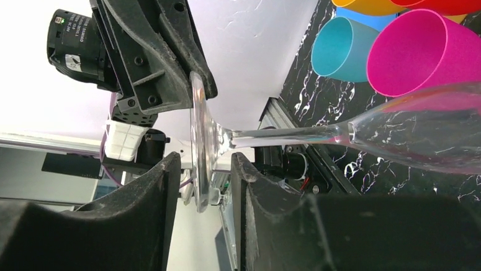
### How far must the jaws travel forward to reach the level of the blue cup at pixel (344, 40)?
264mm.

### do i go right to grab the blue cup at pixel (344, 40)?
yes

